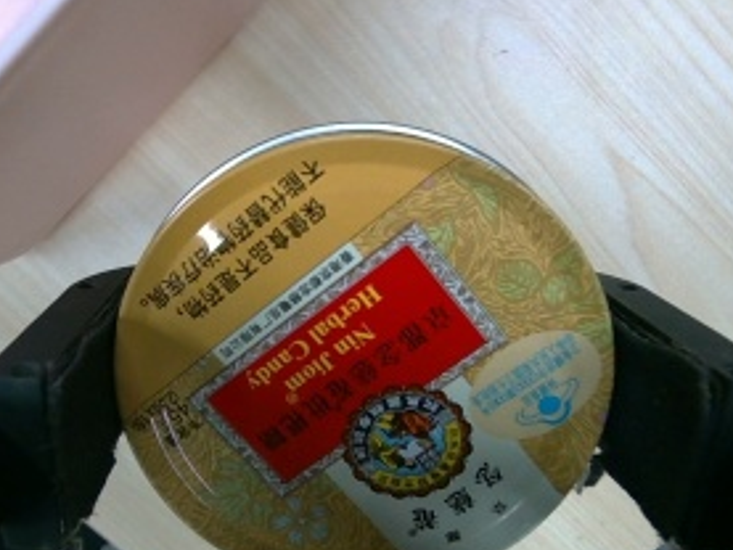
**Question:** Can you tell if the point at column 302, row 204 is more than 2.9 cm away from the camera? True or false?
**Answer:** True.

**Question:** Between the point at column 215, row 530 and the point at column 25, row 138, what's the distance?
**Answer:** 8.8 cm.

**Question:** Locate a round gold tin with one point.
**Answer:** column 363, row 355

